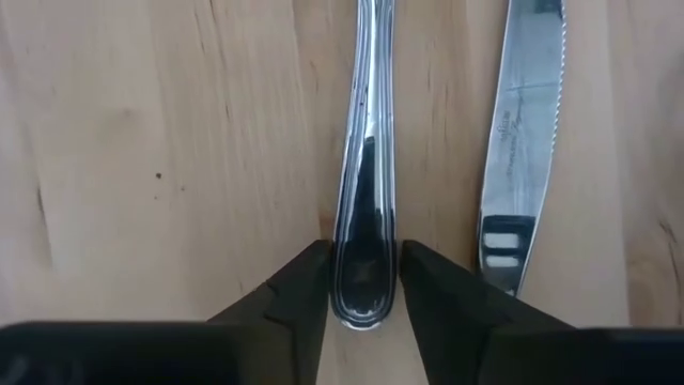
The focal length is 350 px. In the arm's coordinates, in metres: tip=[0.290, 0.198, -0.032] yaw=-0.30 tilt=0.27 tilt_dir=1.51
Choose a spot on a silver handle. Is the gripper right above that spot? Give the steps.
Silver handle: at (363, 160)
Where the gripper would land: (372, 253)
Offset right in the image ≈ -0.003 m
Offset up in the image ≈ 0.029 m
Image right, in the arm's axes = (cos(yaw), sin(yaw)) = (cos(-0.30), sin(-0.30)) = (0.955, -0.296)
Image up, in the arm's axes = (-sin(yaw), cos(yaw)) = (0.296, 0.955)
Move = offset right · image right + offset up · image up = -0.003 · (0.955, -0.296) + 0.029 · (0.296, 0.955) = (0.006, 0.029) m
Target = tip + move = (0.290, 0.198) + (0.006, 0.029) = (0.296, 0.227) m
Distance to move = √(0.006² + 0.029²) = 0.030 m
Lined up (within 0.02 m)? 0.030 ≥ 0.02, so no
